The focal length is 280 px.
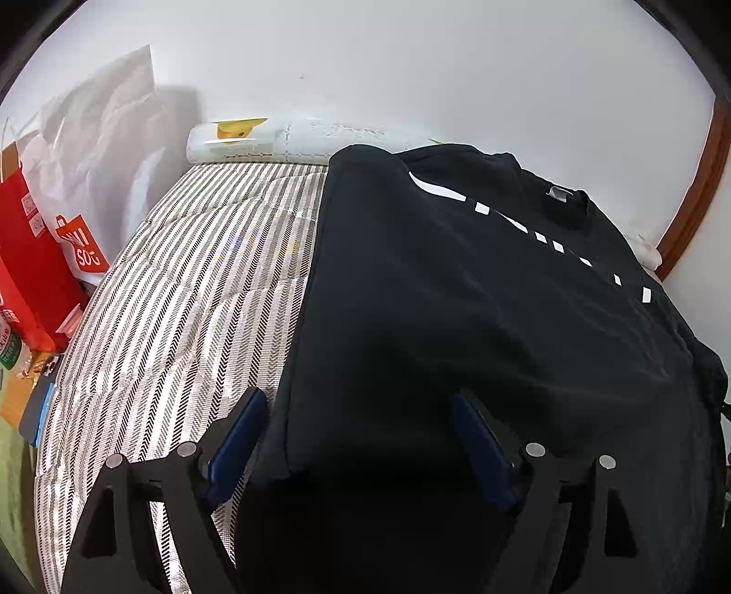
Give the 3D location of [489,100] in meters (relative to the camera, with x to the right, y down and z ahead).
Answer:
(0.168, -0.279, 0.255)

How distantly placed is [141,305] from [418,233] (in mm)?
180

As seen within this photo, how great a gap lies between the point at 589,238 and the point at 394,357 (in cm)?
36.3

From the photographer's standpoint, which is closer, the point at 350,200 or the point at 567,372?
the point at 567,372

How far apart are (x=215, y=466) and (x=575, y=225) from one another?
17.09 inches

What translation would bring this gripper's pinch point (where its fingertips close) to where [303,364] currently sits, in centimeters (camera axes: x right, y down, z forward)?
(-2.4, -1.4, -1.5)

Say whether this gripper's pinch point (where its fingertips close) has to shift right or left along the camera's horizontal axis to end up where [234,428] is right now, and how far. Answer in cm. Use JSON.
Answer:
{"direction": "left", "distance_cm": 4.1}

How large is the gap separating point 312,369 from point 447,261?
0.342 feet

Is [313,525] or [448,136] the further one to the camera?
[448,136]

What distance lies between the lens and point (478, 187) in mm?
254

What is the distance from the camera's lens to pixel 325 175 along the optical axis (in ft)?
0.845

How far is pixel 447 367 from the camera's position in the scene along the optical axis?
12.6 cm

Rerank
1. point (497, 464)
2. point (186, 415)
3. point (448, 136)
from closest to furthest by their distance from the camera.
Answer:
point (497, 464) < point (186, 415) < point (448, 136)

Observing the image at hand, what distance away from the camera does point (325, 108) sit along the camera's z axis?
0.269m

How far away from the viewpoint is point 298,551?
0.074 m

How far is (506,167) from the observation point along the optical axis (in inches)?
10.11

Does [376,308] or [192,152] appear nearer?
[376,308]

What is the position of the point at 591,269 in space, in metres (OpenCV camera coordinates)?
(0.242, -0.049, 0.218)

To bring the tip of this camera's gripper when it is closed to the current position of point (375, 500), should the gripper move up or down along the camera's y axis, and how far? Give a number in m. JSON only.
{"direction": "down", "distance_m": 0.036}

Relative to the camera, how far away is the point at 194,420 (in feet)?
0.341

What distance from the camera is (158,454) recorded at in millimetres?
89

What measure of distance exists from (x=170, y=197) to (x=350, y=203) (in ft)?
0.585

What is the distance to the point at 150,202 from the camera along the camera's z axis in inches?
9.63

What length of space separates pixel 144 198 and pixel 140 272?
173mm

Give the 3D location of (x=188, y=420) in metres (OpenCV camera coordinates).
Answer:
(-0.077, 0.047, 0.103)

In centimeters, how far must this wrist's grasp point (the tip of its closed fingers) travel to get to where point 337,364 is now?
2.1

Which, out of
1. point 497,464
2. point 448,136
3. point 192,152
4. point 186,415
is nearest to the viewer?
point 497,464
